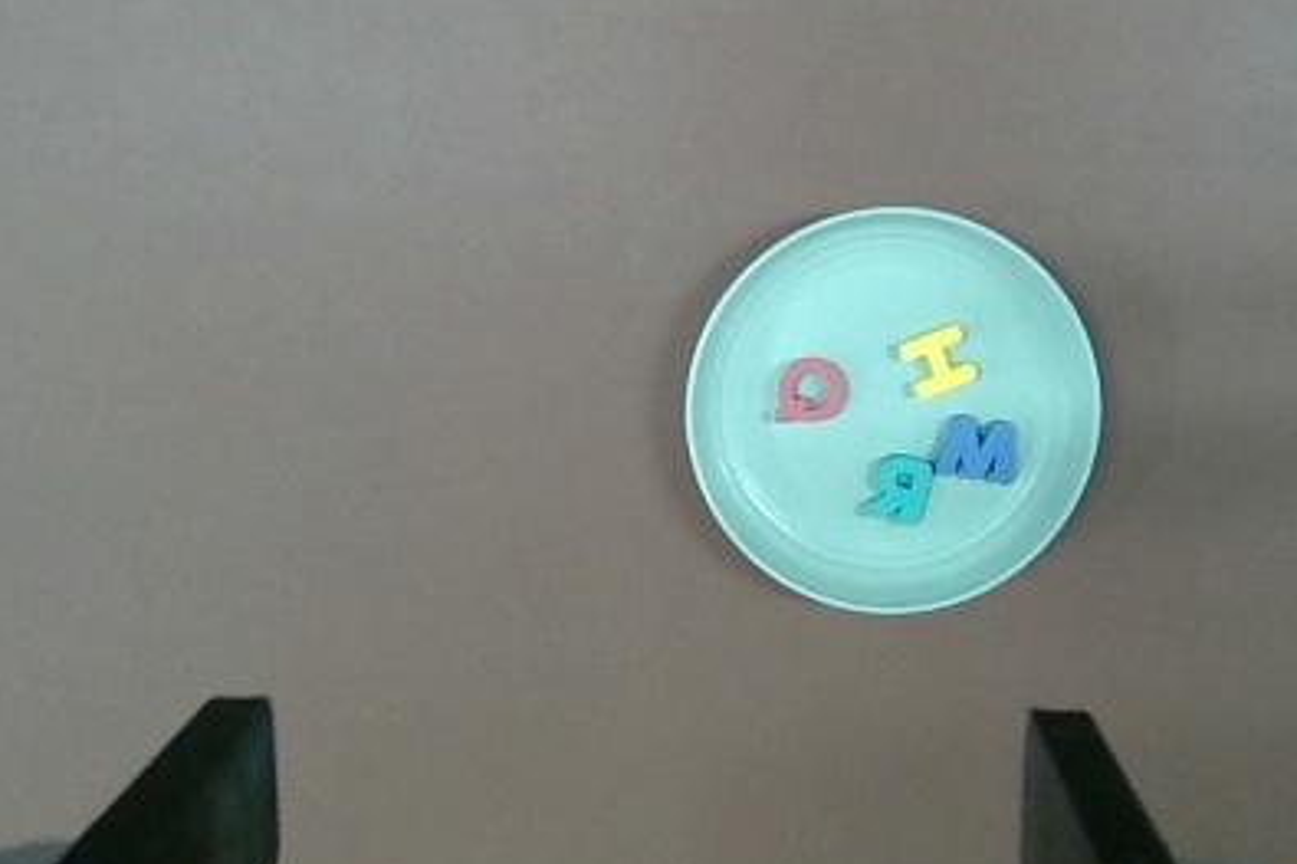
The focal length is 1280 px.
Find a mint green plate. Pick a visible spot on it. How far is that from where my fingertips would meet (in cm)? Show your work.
Where the fingertips would meet: at (653, 774), depth ≈ 16.4 cm
Mint green plate: at (878, 277), depth ≈ 62.8 cm
Ahead = object depth − fingertip depth = 62.8 − 16.4 = 46.4 cm
Right of the fingertips ≈ 8.2 cm
Down from the fingertips ≈ -7.0 cm
Distance = √(ahead² + right² + down²) = √(46.4² + 8.2² + (-7.0)²) = 47.6 cm
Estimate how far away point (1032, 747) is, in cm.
14.6
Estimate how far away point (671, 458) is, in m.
0.644
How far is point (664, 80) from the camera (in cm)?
62.3
